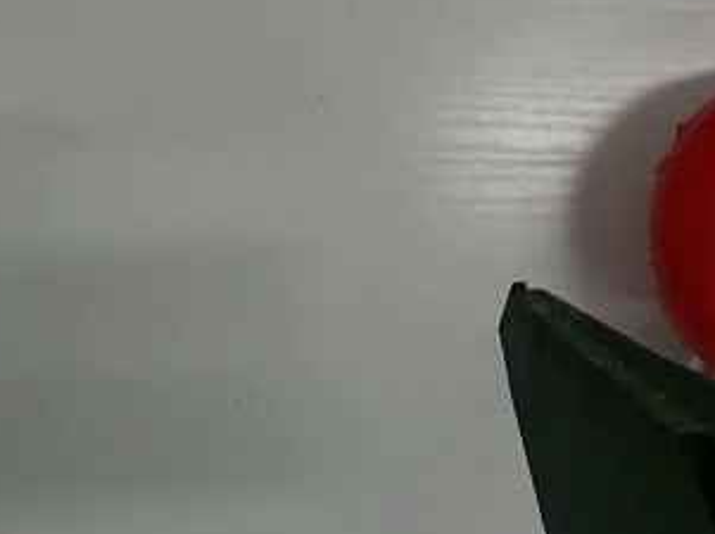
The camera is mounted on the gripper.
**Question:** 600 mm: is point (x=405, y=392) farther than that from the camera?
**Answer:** No

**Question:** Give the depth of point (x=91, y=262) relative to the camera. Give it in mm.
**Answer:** ~292 mm

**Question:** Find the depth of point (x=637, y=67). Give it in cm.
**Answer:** ~29.7 cm

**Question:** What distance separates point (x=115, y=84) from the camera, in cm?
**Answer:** ~28.6 cm

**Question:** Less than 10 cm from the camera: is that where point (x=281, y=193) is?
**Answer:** No

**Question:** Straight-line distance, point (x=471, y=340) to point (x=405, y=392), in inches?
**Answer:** ~1.1 in

